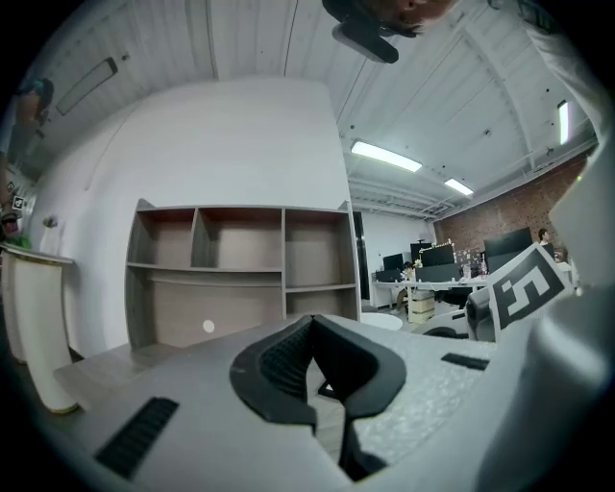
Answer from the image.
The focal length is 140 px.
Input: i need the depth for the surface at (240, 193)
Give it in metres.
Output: 0.61 metres or so.
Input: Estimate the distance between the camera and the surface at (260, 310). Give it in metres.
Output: Roughly 0.53 metres from the viewpoint.
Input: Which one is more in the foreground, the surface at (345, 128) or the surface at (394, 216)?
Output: The surface at (345, 128), it seems.
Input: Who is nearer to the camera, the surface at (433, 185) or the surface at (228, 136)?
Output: The surface at (228, 136), by the look of it.
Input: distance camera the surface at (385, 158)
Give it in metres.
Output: Somewhere near 1.64 metres.
